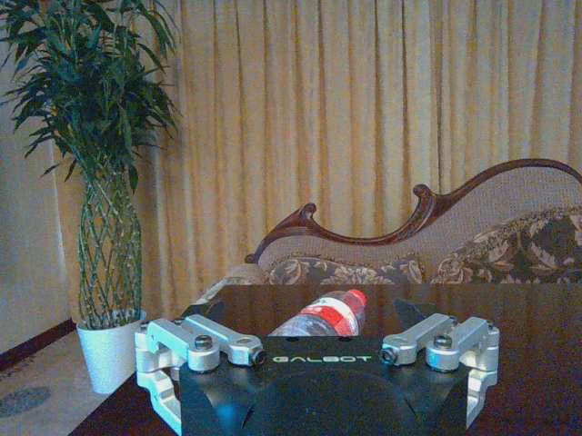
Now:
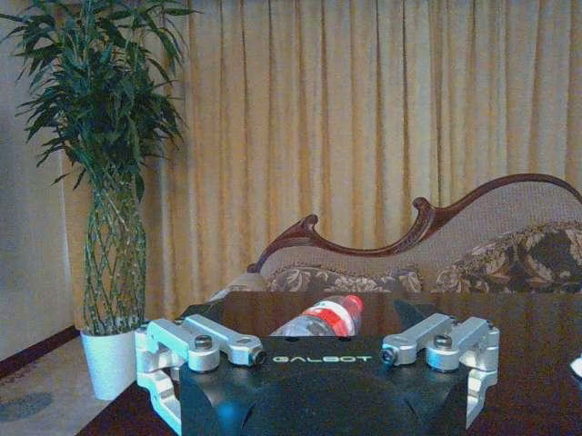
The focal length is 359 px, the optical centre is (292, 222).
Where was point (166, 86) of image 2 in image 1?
[158, 73]
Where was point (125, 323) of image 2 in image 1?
[121, 316]
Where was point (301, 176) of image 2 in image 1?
[298, 164]
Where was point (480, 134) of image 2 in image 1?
[481, 119]
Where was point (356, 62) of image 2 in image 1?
[353, 45]
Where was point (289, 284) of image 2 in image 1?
[288, 275]
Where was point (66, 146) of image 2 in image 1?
[56, 136]
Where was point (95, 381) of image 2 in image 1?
[92, 375]
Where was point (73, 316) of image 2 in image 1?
[69, 309]
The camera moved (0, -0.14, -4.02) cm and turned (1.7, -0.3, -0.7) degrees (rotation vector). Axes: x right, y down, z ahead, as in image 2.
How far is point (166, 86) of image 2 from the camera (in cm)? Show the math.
Same point in image 1: (158, 73)
Lens distortion: small
Corrected for the turn = (158, 73) rotated by (-1.7, 0.3, 0.7) degrees = (163, 84)
Parallax in x = 163 - 166 = -3 px, too small to triangulate
Depth by eye ≈ 241.9 cm
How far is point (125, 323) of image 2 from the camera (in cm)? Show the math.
Same point in image 1: (121, 316)
Lens distortion: small
Corrected for the turn = (121, 316) rotated by (-1.7, 0.3, 0.7) degrees = (121, 325)
Parallax in x = 121 - 125 = -4 px, too small to triangulate
Depth by eye ≈ 188.9 cm
